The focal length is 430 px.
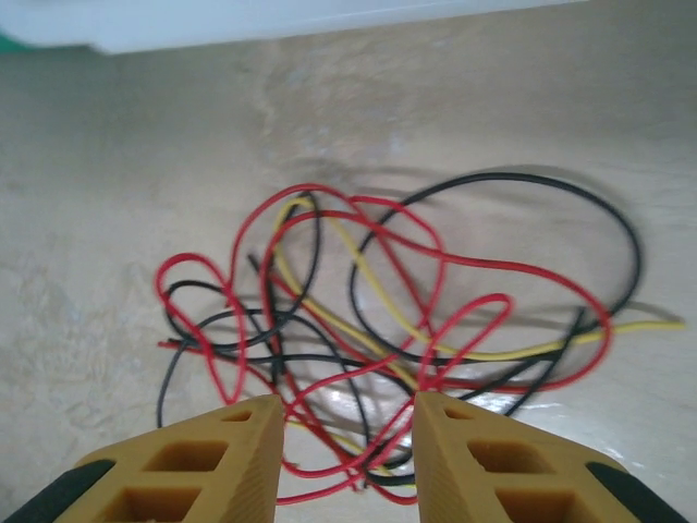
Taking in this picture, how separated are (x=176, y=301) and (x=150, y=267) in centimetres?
2.9

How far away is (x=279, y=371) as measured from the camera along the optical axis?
9.43 inches

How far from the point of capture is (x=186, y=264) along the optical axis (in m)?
0.26

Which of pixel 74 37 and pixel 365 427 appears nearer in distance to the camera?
pixel 74 37

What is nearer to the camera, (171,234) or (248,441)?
(248,441)

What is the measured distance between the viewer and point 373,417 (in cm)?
22.4

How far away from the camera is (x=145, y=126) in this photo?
0.851ft

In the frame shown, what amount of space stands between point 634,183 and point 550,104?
0.150 ft

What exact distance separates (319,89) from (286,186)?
5.1 cm

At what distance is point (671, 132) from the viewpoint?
0.16 meters

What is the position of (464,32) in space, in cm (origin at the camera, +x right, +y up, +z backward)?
(5.1, 9.8, -18.4)

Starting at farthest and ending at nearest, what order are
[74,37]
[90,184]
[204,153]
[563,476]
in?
[90,184] > [204,153] > [74,37] > [563,476]

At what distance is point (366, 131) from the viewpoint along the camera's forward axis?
0.21 m

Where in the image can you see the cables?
(381, 328)

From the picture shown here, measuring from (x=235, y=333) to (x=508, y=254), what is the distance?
0.517ft

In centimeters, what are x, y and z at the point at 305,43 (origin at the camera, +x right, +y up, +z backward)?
(-2.0, 10.8, -21.3)

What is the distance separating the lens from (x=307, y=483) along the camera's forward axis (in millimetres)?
246

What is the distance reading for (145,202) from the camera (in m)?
0.27
